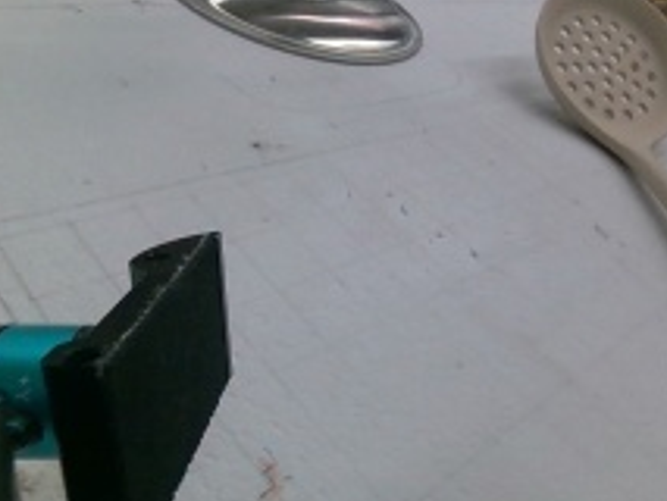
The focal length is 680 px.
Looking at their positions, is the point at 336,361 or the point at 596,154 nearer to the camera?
the point at 336,361

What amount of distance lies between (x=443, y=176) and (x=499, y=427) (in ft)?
0.414

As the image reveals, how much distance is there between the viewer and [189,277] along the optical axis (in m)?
0.093

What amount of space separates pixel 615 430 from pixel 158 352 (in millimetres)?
161

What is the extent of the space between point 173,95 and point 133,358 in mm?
211

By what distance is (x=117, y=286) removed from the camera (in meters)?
0.187

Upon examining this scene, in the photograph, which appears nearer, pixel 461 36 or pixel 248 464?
pixel 248 464

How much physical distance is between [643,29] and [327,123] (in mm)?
229

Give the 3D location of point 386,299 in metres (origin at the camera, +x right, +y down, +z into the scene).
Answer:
(0.017, 0.015, 0.213)

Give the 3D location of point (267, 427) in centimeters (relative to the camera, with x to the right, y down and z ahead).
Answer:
(-1.5, 4.2, 16.5)

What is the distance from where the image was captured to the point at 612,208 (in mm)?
307

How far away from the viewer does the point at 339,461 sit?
0.163 meters

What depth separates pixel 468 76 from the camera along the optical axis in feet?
1.243

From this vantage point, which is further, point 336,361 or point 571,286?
point 571,286

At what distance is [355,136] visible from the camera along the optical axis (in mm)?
287

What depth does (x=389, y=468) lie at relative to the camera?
166mm

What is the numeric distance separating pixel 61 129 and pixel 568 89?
0.258 meters

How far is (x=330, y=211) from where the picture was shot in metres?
0.241

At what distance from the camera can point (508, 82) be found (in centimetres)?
39.0

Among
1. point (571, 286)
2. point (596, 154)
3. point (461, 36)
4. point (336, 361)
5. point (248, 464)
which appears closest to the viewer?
point (248, 464)

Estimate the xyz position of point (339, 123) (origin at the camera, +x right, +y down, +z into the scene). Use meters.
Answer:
(0.003, -0.054, 0.292)

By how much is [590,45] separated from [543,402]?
257 millimetres

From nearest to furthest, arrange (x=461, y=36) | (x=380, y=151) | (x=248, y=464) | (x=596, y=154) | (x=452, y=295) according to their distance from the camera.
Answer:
(x=248, y=464)
(x=452, y=295)
(x=380, y=151)
(x=596, y=154)
(x=461, y=36)
